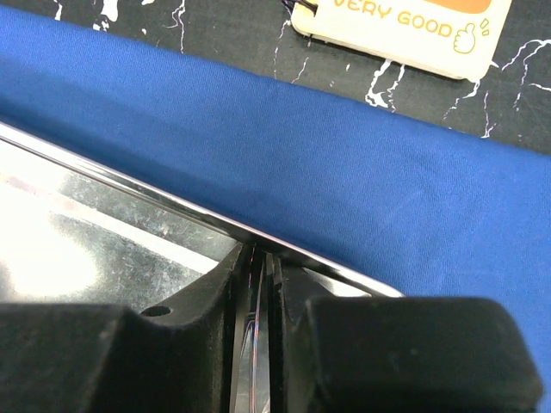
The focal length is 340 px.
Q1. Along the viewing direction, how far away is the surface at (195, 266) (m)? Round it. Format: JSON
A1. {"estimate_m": 0.16}

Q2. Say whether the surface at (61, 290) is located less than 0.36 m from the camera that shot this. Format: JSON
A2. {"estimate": true}

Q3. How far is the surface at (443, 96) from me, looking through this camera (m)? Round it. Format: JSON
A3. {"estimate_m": 0.14}

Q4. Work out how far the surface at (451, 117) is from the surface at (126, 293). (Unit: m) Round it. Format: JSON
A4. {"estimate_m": 0.17}

